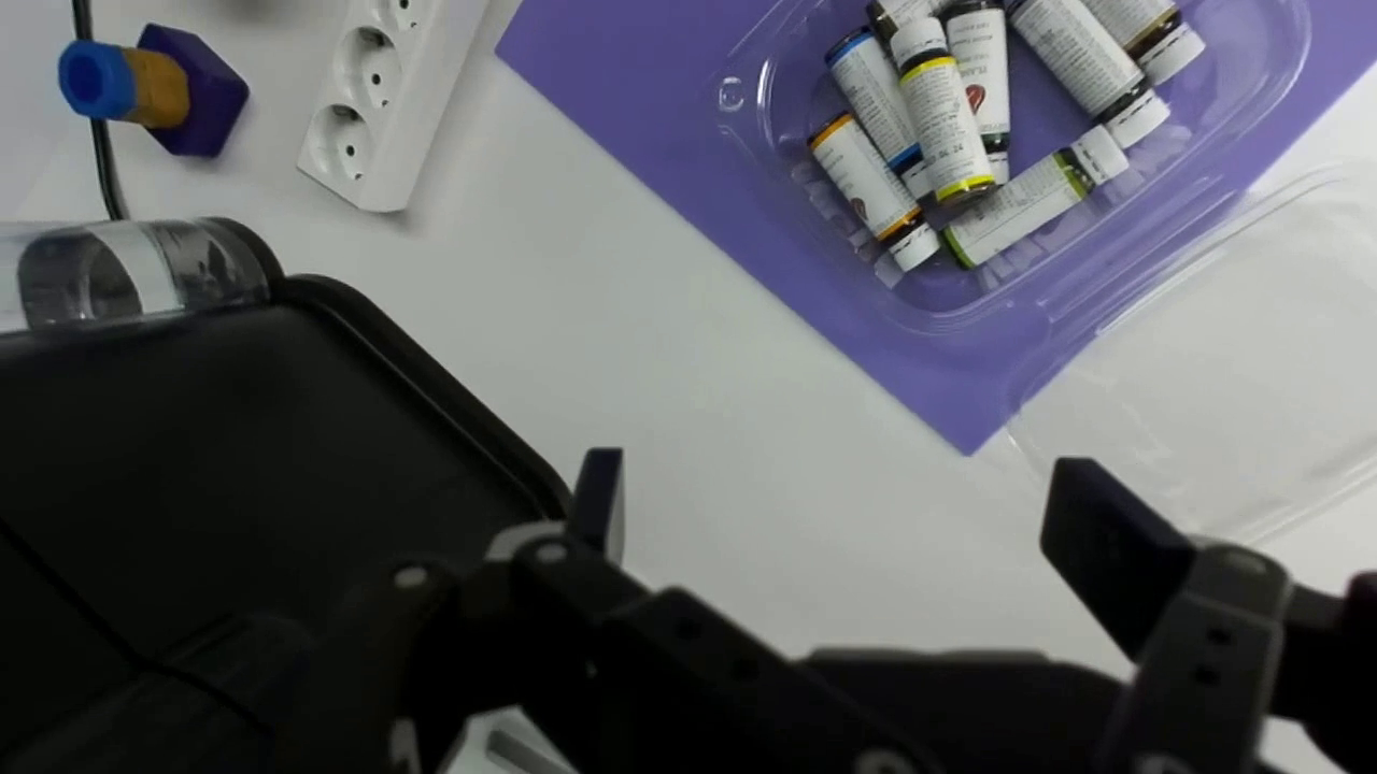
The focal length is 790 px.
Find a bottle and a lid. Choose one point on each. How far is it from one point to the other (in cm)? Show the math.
Bottle: at (1059, 181), depth ~ 33.2 cm
Lid: at (1211, 396), depth ~ 36.4 cm
Offset in the image plane ~ 12.4 cm
Depth offset = 36.4 - 33.2 = 3.2 cm
Total distance = sqrt(offset in the image plane**2 + depth offset**2) = sqrt(12.4**2 + 3.2**2) = 12.8 cm
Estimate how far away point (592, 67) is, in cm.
41.0
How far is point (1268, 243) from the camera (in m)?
0.343
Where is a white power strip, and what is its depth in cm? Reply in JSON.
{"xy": [403, 44], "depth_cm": 40.1}
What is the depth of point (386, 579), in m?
0.106
